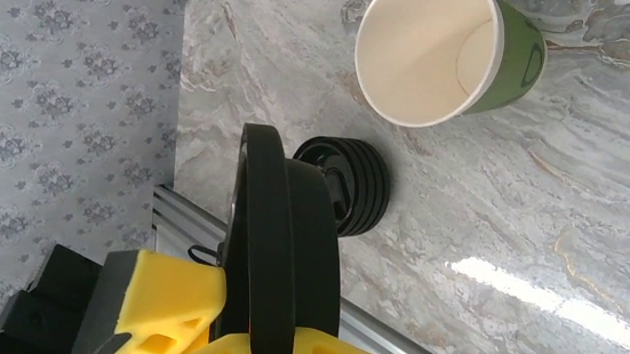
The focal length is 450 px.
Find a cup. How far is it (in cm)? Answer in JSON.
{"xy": [445, 50], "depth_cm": 32.8}
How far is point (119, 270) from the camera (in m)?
0.177
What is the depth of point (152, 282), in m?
0.161
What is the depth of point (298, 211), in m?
0.111
